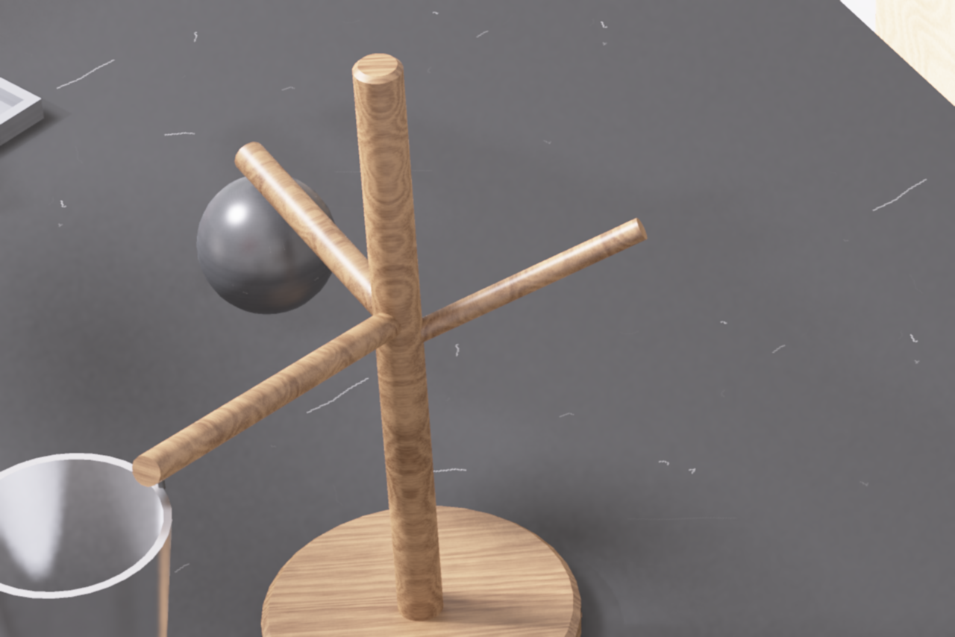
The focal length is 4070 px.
Query: How wide does the ball measure? Use m. Just the number.
Result: 0.05
Query: For this image, determine the depth of the ball. Use m. Just the number.
Result: 1.61
